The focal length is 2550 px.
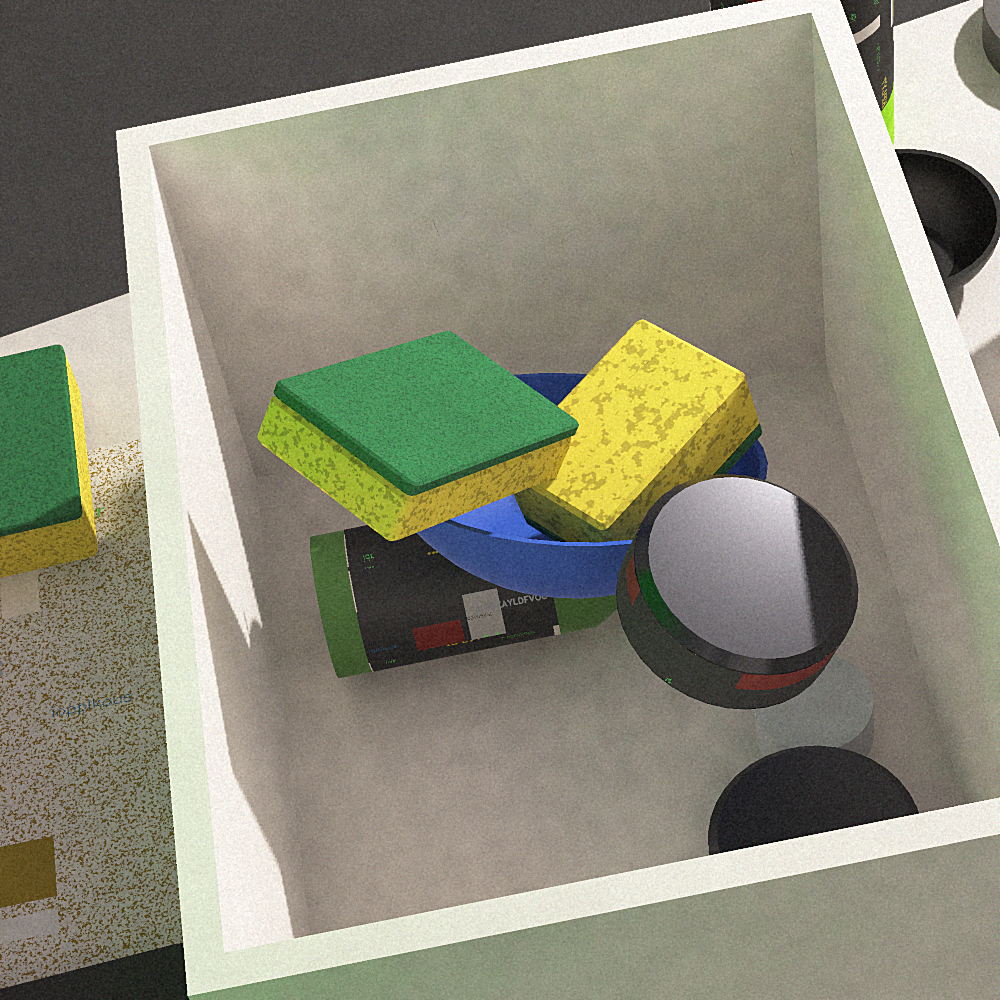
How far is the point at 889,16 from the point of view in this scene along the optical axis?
1.220 metres

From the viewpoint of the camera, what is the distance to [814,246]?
3.745 ft

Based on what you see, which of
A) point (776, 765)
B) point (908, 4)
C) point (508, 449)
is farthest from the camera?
point (908, 4)

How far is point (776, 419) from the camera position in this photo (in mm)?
1187

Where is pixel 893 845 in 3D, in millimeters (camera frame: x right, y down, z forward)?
(123, 108, 794)

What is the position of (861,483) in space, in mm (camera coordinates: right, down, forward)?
(164, -7, 1158)

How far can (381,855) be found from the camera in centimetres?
106.9

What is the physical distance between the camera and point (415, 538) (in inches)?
42.92

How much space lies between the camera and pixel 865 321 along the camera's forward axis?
1.057 metres

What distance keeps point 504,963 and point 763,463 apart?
294 mm

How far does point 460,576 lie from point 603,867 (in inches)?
5.37

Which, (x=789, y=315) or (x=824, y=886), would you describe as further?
(x=789, y=315)

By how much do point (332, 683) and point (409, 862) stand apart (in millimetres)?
100

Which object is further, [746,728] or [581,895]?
[746,728]

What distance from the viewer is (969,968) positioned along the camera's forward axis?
85.9 centimetres

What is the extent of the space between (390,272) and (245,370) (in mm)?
85

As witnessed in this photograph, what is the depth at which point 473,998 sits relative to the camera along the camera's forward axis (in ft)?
2.698
